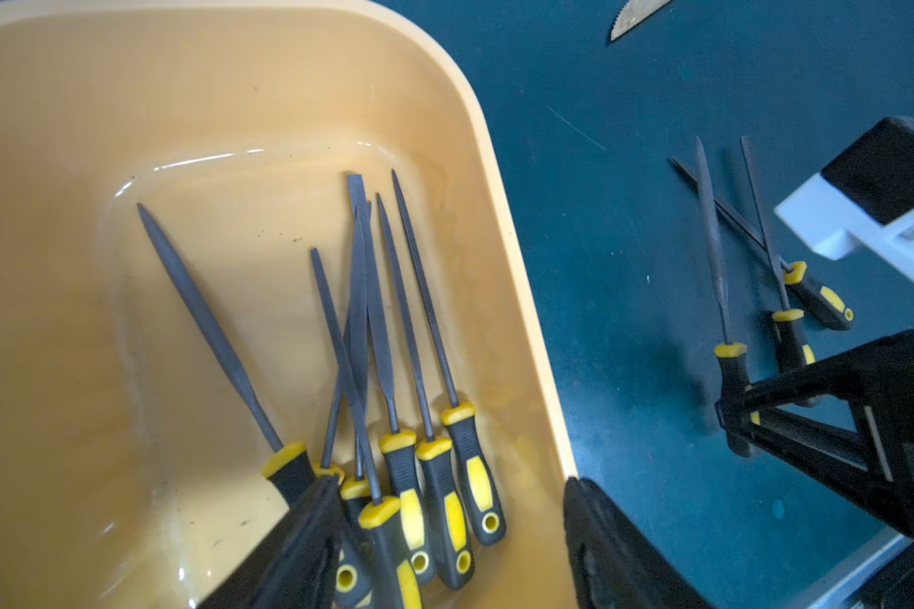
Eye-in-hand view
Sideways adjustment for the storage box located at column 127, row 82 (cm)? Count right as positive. -11.0
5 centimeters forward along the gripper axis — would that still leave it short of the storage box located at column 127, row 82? Yep
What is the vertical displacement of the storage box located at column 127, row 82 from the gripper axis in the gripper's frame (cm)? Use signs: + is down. -9.8
